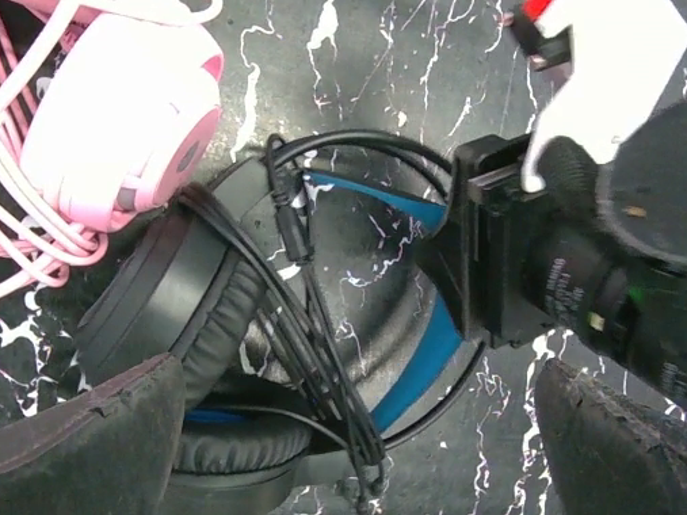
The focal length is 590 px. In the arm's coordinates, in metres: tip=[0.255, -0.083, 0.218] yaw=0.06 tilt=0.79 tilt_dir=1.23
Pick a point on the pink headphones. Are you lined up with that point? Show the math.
Pink headphones: pixel (92, 151)
Going straight down, the gripper lands at: (233, 272)
Gap right in the image ~ -0.066 m
Gap up in the image ~ 0.060 m
Image right, in the arm's axes = (cos(yaw), sin(yaw)) = (cos(0.06), sin(0.06)) = (0.998, 0.060)
Image up, in the arm's axes = (-sin(yaw), cos(yaw)) = (-0.060, 0.998)
Move = gap right * image right + gap up * image up = -0.066 * (0.998, 0.060) + 0.060 * (-0.060, 0.998) = (-0.069, 0.056) m
Target = tip + move = (0.255, -0.083) + (-0.069, 0.056) = (0.186, -0.027) m
Distance to move = sqrt((-0.069)**2 + 0.056**2) = 0.089 m
Lined up (within 0.02 m)? 0.089 >= 0.02, so no
